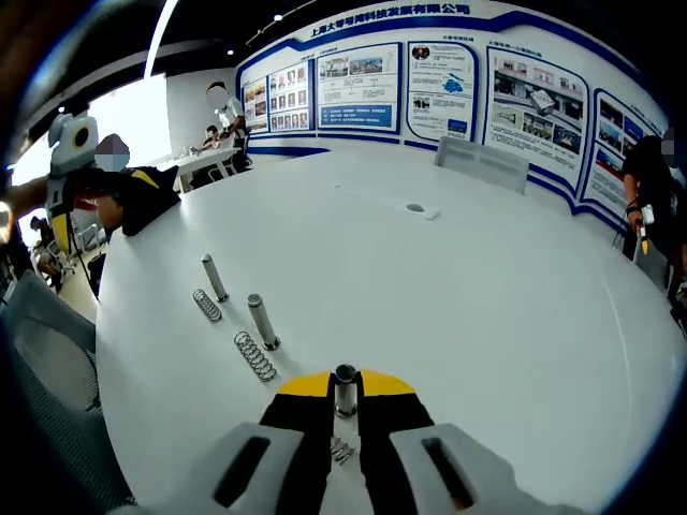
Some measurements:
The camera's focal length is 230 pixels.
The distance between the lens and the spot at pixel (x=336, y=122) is 2.35 meters.
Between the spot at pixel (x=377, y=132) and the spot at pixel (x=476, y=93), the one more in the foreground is the spot at pixel (x=476, y=93).
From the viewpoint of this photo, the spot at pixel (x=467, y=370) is 0.16 meters away.
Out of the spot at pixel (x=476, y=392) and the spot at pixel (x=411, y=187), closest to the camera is the spot at pixel (x=476, y=392).
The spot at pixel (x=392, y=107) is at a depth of 1.84 meters.
